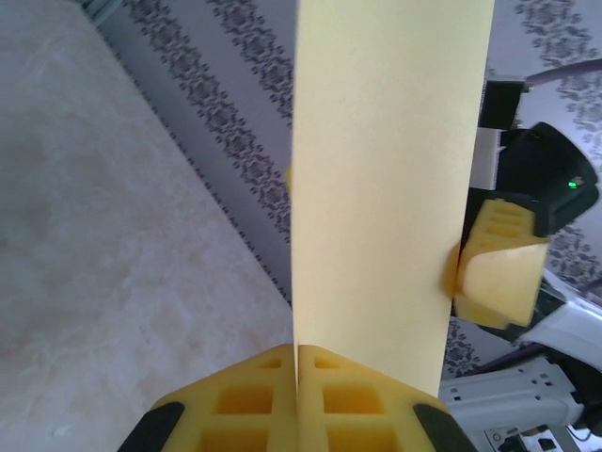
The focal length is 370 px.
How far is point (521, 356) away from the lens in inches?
26.27

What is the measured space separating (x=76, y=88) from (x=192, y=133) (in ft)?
0.81

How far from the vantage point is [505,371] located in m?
0.42

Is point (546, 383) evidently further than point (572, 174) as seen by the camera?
Yes

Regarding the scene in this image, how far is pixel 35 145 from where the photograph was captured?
0.38m

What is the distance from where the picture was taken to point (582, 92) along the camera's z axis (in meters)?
0.59

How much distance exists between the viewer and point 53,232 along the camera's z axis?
345mm

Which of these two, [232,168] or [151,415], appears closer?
[151,415]

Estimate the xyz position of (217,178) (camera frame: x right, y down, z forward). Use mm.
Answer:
(-153, -101, 737)

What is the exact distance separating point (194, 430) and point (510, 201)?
0.17 m

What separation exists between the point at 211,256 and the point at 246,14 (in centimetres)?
43.3

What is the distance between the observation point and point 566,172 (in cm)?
23.0

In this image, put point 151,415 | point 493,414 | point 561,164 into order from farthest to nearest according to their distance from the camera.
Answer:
point 493,414 > point 561,164 > point 151,415

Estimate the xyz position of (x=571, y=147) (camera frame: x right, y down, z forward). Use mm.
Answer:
(172, -51, 227)

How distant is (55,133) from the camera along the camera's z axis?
0.41 m

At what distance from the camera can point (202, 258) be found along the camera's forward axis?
534mm

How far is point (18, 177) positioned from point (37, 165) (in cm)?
3.0
